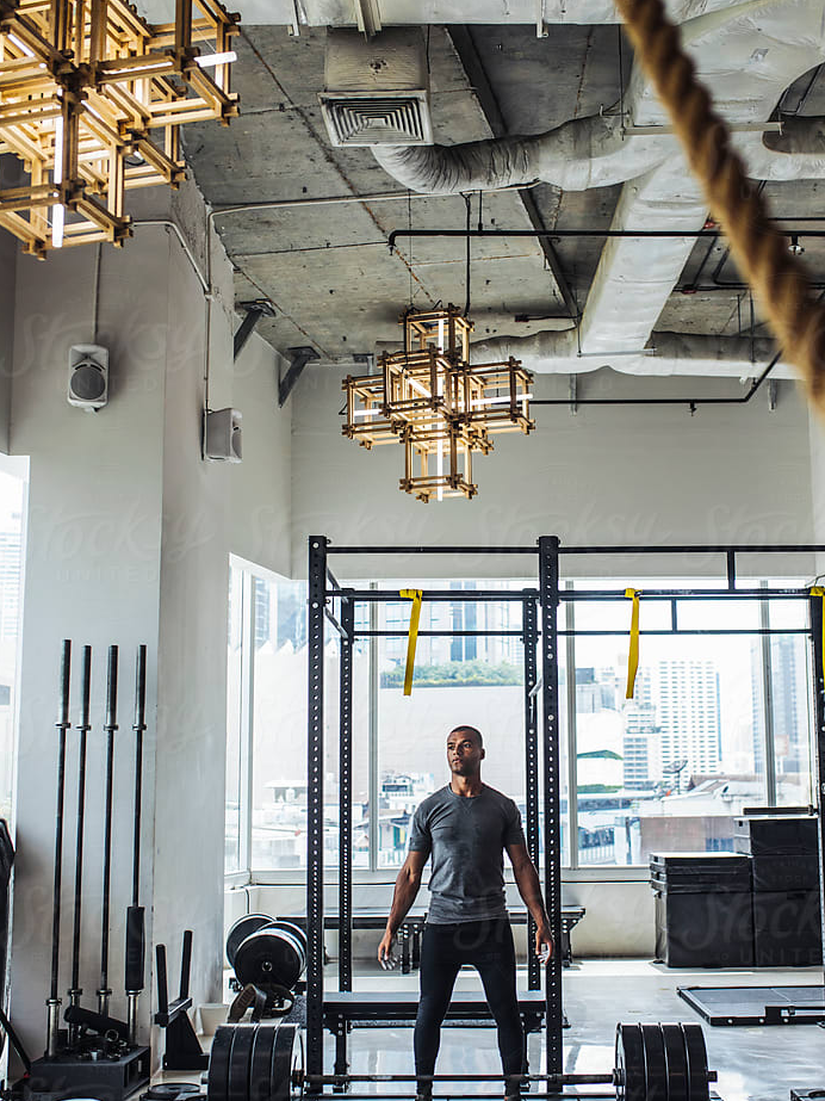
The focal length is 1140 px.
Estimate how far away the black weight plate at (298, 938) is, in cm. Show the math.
Edge pixels: (276, 916), (306, 951)
Real size ≈ 29.1 cm
Apparent size = √((306 − 276)² + (951 − 916)²) = 46 px
Depth = focal length × real size / apparent size = 1140 × 29.1 / 46 = 721.2 cm
